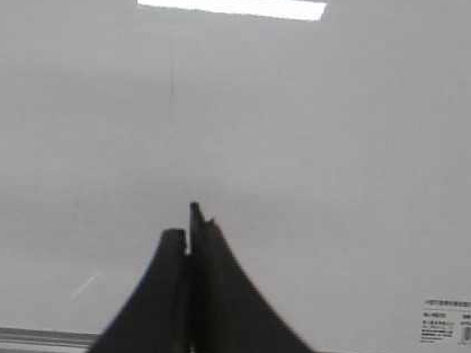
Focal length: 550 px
1. What left-right shift would put the TCP in line with the whiteboard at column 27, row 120 in cm?
Should be 9.0 centimetres left.
2. Is the gripper going to be short of the whiteboard even after moving 8 centimetres in the direction it points?
yes
